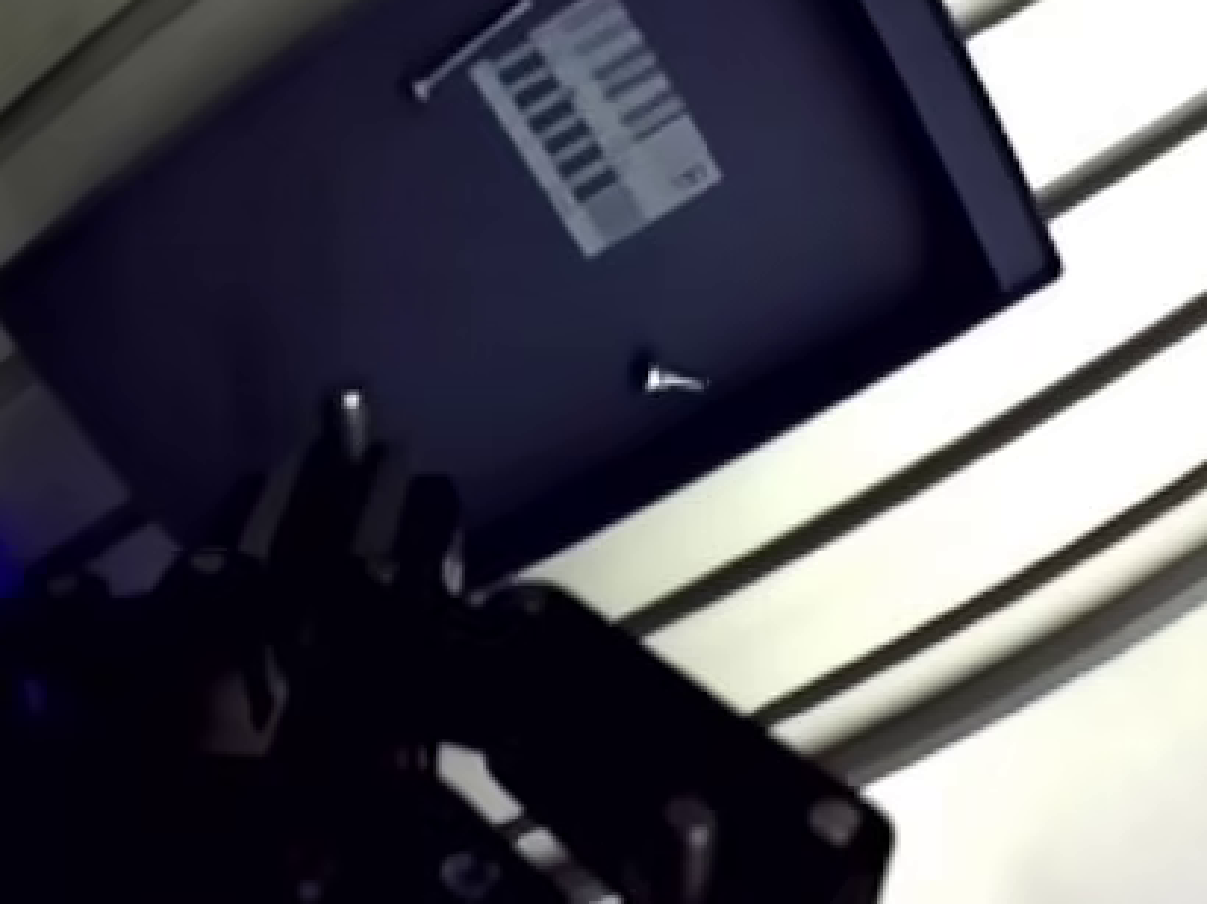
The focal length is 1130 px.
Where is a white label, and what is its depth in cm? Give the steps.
Position in the image: (581, 95)
Endpoints: (539, 27), (656, 218)
Size in the image = √((656 − 539)² + (218 − 27)²) = 224 px
Actual size ≈ 4.9 cm
Distance = focal length × actual size ÷ size in the image = 1130 × 4.9 ÷ 224 = 24.7 cm
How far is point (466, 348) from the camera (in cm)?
26.2
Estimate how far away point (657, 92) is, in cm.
23.7
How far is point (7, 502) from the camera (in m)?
0.289
